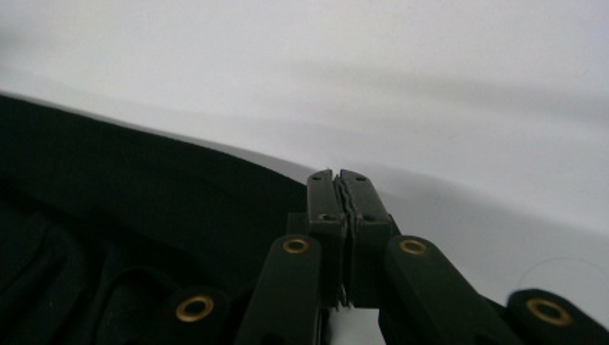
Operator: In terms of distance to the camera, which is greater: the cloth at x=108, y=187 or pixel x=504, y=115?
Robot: cloth at x=108, y=187
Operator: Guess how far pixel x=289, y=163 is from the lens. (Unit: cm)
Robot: 15.6
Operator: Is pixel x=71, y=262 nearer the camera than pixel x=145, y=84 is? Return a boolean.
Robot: true
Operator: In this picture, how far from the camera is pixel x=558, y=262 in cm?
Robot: 11.1
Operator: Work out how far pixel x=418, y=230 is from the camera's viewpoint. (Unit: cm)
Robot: 12.8
